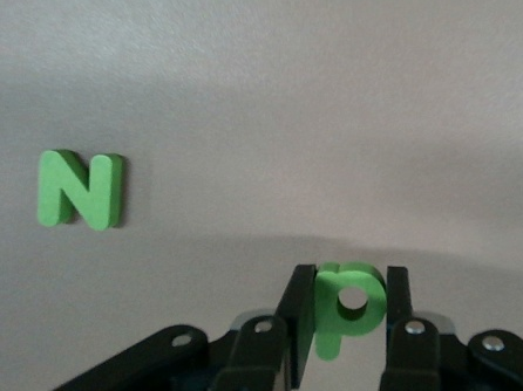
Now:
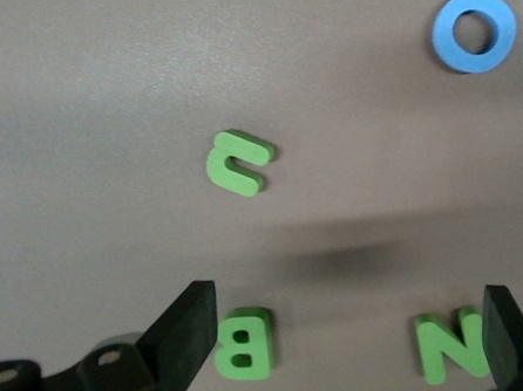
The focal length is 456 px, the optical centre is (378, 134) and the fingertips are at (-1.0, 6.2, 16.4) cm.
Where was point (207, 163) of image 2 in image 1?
out of view
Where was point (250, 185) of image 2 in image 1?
out of view
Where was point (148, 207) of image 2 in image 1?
out of view
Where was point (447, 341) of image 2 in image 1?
[69, 178]
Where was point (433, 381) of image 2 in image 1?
[44, 221]
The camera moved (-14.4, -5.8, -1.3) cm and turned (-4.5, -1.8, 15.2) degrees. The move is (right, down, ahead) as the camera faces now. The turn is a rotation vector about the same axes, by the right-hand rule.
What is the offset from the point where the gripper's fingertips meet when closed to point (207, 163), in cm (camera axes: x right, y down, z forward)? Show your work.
Same point in image 1: out of view, so can't triangulate
Depth ≈ 19.1 cm
Right of the camera = (x - centre x) * depth / focal length = (207 - 378) * 19.1 / 456 = -7.2 cm
Down from the camera = (y - centre y) * depth / focal length = (163 - 134) * 19.1 / 456 = 1.2 cm
Offset = (right, down, depth) - fingertips = (-7.2, 1.2, 19.1) - (-1.0, 6.2, 16.4) = (-6.2, -5.0, 2.7) cm
Is that point where the fingertips would close? no
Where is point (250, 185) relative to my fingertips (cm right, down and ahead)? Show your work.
Same point in image 1: out of view, so can't triangulate
Depth ≈ 19.3 cm
Right of the camera = (x - centre x) * depth / focal length = (250 - 378) * 19.3 / 456 = -5.4 cm
Down from the camera = (y - centre y) * depth / focal length = (185 - 134) * 19.3 / 456 = 2.2 cm
Offset = (right, down, depth) - fingertips = (-5.4, 2.2, 19.3) - (-1.0, 6.2, 16.4) = (-4.4, -4.0, 2.9) cm
Is that point where the fingertips would close? no
